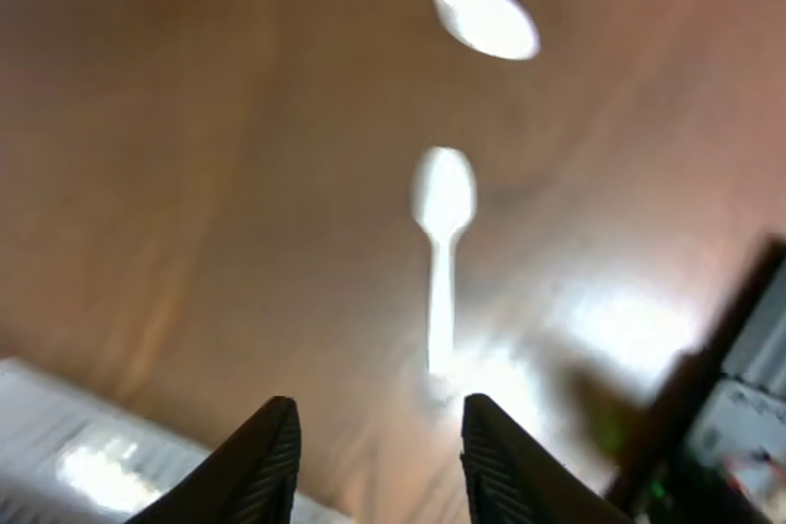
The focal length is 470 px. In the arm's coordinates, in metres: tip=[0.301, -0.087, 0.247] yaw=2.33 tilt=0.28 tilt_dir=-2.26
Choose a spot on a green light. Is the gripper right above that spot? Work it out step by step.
Green light: pixel (664, 482)
Going straight down, the gripper lands at: (387, 253)
Gap right in the image ≈ 0.211 m
Gap up in the image ≈ -0.171 m
Image right, in the arm's axes = (cos(yaw), sin(yaw)) = (cos(2.33), sin(2.33)) = (-0.688, 0.725)
Image up, in the arm's axes = (-sin(yaw), cos(yaw)) = (-0.725, -0.688)
Move = gap right · image right + gap up · image up = 0.211 · (-0.688, 0.725) + (-0.171) · (-0.725, -0.688) = (-0.021, 0.271) m
Target = tip + move = (0.301, -0.087) + (-0.021, 0.271) = (0.280, 0.184) m
Distance to move = √((-0.021)² + 0.271²) = 0.272 m
Lined up (within 0.02 m)? 0.272 ≥ 0.02, so no
